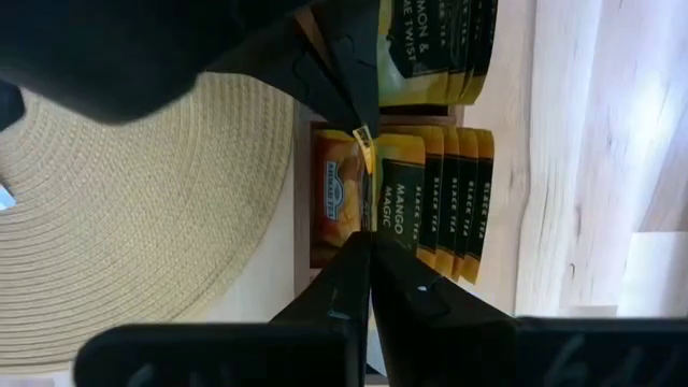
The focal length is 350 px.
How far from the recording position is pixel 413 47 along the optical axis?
147 millimetres

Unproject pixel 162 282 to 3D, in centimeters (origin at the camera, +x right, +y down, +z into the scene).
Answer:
(-11.6, 5.7, 22.6)

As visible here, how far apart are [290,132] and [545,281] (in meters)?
0.196

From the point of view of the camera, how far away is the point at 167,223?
21.8 cm

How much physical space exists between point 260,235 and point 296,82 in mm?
133

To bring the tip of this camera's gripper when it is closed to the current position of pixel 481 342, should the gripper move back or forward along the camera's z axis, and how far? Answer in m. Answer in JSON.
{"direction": "back", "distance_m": 0.065}

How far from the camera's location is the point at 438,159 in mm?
148

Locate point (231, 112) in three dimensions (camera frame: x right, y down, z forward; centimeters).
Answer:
(-6.4, -4.8, 20.4)

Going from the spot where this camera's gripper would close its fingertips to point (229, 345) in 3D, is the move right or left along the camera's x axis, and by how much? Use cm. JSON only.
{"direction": "left", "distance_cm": 2.2}

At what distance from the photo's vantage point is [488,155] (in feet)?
0.467

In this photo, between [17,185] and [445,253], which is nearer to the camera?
[445,253]

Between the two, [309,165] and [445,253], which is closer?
[445,253]

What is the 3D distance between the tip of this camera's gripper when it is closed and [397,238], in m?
0.057

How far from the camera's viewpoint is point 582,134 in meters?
0.216

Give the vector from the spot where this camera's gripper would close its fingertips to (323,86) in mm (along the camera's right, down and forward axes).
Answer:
(-17, -53, 4)

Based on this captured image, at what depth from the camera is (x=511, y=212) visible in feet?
0.741

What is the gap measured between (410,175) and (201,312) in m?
0.169

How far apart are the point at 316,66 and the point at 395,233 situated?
0.286 feet

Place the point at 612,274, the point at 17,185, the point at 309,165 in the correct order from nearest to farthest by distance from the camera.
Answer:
the point at 309,165 < the point at 17,185 < the point at 612,274

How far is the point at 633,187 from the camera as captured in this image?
0.225m

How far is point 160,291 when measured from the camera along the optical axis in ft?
0.747

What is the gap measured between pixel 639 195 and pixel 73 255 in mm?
365

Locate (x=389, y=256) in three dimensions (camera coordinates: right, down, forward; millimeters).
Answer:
(12, 16, 89)

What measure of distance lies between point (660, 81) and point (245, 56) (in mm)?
249

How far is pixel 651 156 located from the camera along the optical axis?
22.1 centimetres

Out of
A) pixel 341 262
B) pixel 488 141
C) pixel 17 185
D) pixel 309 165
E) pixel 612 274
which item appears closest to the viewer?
pixel 341 262

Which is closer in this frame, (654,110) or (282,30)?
(282,30)
